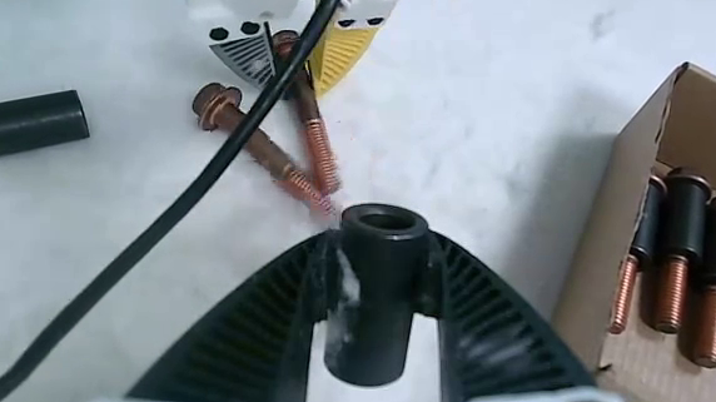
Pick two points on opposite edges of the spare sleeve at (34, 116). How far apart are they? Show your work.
Real size: about 1.7 cm
Endpoints: (31, 98), (40, 147)
Size in pixels = sqrt((40 - 31)^2 + (147 - 98)^2) = 50 px
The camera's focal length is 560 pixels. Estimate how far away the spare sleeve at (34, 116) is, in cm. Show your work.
Distance from the camera = focal length * real size / size in pixels = 560 * 1.7 / 50 = 19.0 cm
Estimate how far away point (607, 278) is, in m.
0.177
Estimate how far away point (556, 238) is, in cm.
23.1
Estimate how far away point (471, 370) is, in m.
0.087
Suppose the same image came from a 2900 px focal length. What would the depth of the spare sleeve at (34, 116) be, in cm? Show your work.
Distance from the camera = focal length * real size / size in pixels = 2900 * 1.7 / 50 = 98.6 cm
